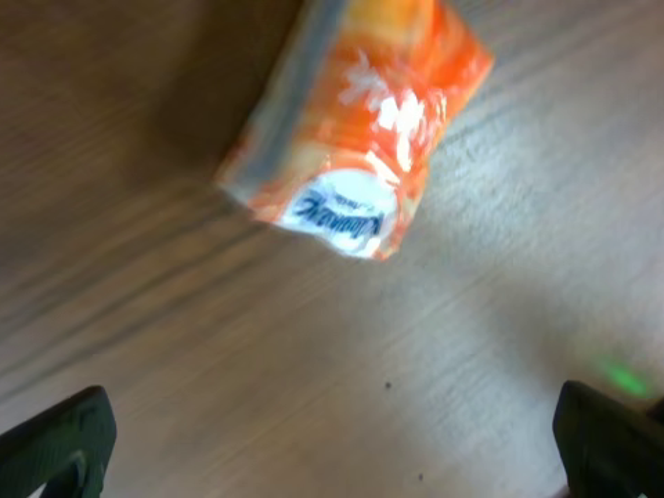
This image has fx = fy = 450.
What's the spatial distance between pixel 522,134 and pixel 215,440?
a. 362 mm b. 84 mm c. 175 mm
c
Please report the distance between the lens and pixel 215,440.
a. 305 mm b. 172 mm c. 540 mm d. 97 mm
b
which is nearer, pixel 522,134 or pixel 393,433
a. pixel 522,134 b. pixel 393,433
a
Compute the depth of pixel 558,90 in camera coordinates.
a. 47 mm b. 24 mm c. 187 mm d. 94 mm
c
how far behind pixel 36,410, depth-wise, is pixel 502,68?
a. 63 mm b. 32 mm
b
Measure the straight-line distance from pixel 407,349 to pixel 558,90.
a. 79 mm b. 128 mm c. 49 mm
b
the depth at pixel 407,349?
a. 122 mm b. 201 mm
b
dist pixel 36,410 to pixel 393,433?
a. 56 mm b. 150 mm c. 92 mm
b
